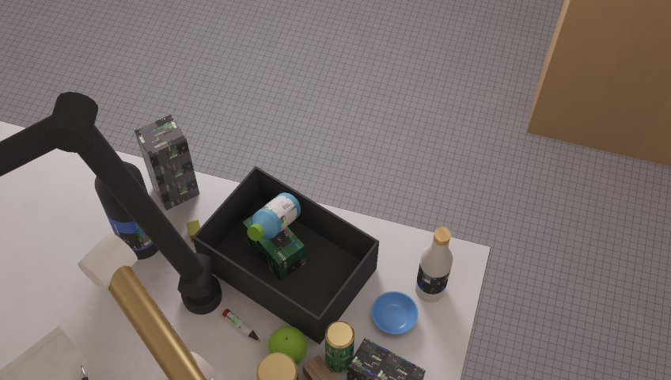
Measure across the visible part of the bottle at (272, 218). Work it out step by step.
Physical span ≈ 5.6 cm
Edge pixels: (263, 207), (282, 229)
Apparent span = sqrt((282 - 263)^2 + (229 - 207)^2) = 29 px
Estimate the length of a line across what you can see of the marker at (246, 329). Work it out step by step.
Physical span ≈ 9.5 cm
Edge pixels: (224, 310), (260, 341)
Apparent span = sqrt((260 - 224)^2 + (341 - 310)^2) = 48 px
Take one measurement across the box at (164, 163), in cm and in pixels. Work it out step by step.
Physical span ≈ 8.7 cm
Edge pixels: (147, 169), (189, 155)
Apparent span = sqrt((189 - 147)^2 + (169 - 155)^2) = 44 px
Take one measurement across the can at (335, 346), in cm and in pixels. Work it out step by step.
Physical span ≈ 5.0 cm
Edge pixels: (325, 346), (353, 346)
Apparent span = 353 - 325 = 28 px
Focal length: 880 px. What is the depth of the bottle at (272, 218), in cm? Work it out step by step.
Distance from the camera = focal length * physical span / apparent span = 880 * 5.6 / 29 = 169.9 cm
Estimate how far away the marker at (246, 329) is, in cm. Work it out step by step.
Distance from the camera = focal length * physical span / apparent span = 880 * 9.5 / 48 = 174.2 cm
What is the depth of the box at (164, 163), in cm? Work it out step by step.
Distance from the camera = focal length * physical span / apparent span = 880 * 8.7 / 44 = 174.0 cm
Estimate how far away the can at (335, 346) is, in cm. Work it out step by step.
Distance from the camera = focal length * physical span / apparent span = 880 * 5.0 / 28 = 157.1 cm
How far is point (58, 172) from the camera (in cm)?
191.8
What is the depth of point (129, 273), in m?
1.30
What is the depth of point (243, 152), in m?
2.83
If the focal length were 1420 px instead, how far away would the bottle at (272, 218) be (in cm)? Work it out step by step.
Distance from the camera = focal length * physical span / apparent span = 1420 * 5.6 / 29 = 274.2 cm
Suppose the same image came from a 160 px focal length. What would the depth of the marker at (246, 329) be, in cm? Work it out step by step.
Distance from the camera = focal length * physical span / apparent span = 160 * 9.5 / 48 = 31.7 cm
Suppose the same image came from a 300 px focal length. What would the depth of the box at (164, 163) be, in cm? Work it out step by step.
Distance from the camera = focal length * physical span / apparent span = 300 * 8.7 / 44 = 59.3 cm
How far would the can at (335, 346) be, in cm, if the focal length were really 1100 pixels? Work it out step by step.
Distance from the camera = focal length * physical span / apparent span = 1100 * 5.0 / 28 = 196.4 cm
